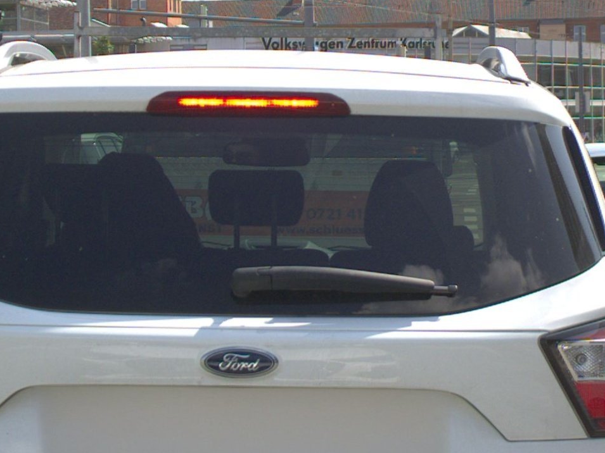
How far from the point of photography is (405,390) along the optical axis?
3544mm

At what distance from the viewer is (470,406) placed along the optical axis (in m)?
3.62

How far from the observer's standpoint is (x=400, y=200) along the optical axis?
3.63 metres

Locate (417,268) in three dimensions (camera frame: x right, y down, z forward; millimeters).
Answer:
(192, 69, 3606)

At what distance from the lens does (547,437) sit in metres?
3.62

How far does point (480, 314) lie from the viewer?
3.63 meters

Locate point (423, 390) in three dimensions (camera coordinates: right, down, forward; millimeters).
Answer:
(197, 266, 3548)

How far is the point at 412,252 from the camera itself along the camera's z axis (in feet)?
11.9

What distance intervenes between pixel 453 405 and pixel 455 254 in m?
0.30

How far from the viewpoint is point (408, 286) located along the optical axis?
3595mm

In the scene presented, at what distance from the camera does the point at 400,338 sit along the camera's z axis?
3.63m

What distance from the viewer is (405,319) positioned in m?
3.54

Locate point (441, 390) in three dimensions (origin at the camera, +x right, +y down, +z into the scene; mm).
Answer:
(228, 267, 3559)

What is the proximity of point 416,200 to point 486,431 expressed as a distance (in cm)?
40

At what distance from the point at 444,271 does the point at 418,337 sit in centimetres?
22
